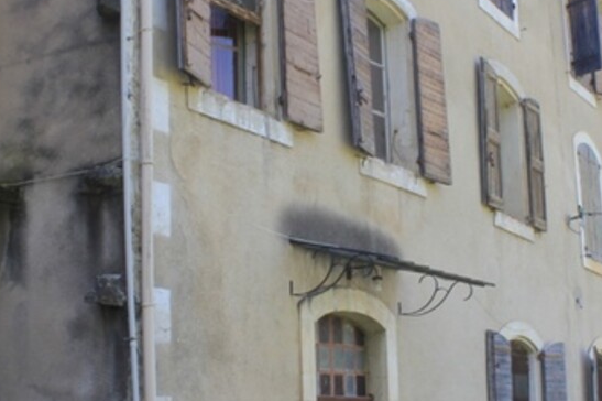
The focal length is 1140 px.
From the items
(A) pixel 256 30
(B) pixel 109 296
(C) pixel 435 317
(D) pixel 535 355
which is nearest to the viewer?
(B) pixel 109 296

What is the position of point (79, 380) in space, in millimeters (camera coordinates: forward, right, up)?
(7868, -1523, -1240)

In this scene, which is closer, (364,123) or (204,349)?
(204,349)

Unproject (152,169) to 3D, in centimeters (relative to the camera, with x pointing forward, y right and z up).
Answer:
(801, -103, 22)

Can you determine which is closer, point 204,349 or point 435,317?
point 204,349

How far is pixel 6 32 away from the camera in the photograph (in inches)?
348

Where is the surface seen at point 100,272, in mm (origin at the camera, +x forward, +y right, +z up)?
(7921, -1381, -499)

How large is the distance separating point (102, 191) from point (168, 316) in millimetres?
985

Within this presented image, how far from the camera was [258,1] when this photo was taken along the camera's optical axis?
32.0 ft

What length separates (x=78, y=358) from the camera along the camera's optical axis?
25.9 ft

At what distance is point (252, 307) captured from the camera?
8918 millimetres

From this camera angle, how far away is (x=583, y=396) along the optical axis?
15479mm

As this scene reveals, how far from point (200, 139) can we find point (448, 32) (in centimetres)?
516

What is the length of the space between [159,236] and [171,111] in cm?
94

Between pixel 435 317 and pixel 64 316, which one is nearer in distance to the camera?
pixel 64 316

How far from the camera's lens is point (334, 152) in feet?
33.7

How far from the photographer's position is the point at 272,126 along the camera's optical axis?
30.9 feet

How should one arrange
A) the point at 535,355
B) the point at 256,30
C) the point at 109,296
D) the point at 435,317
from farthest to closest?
the point at 535,355, the point at 435,317, the point at 256,30, the point at 109,296

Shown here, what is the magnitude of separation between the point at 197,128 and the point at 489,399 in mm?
5504

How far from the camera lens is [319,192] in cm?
999

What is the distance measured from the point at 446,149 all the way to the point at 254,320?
3976mm

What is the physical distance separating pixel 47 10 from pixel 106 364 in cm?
271

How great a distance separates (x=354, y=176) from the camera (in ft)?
34.6
